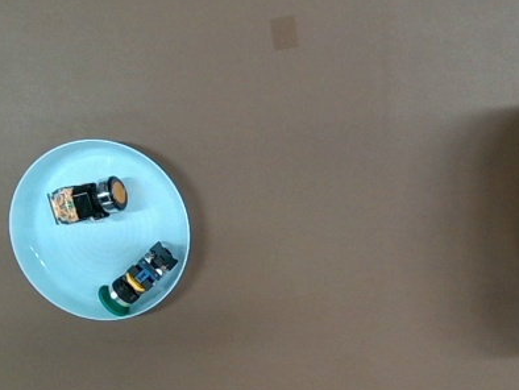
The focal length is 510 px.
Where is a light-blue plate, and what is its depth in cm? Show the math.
Pixel: (69, 261)
Edge pixels: (9, 229), (189, 229)
Size in the image = 189 - 9 = 180 px
Real size ≈ 18.5 cm
Distance from the camera = focal length * real size / size in the image = 510 * 18.5 / 180 = 52.4 cm
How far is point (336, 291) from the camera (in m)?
0.529
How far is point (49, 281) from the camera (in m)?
0.537
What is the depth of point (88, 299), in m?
0.540
